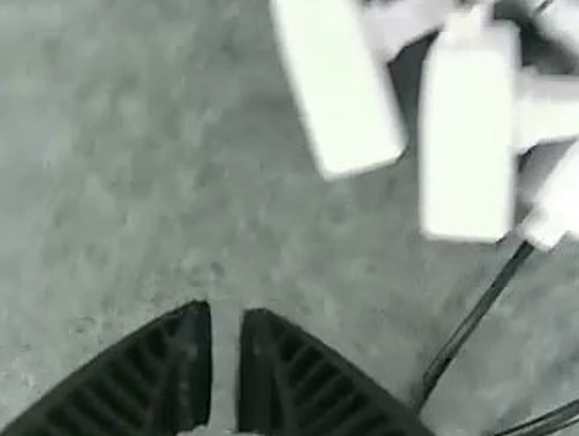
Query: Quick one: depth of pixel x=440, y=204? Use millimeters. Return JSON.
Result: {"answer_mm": 196}
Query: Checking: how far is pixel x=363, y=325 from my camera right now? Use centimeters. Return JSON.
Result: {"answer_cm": 23.2}
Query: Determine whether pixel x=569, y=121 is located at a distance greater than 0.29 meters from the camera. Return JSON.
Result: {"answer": false}
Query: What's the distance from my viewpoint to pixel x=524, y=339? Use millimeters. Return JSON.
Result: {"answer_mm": 233}
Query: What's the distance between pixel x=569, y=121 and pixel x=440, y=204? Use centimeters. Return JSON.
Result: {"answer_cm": 3.7}
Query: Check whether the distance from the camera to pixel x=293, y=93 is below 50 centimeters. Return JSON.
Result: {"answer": true}
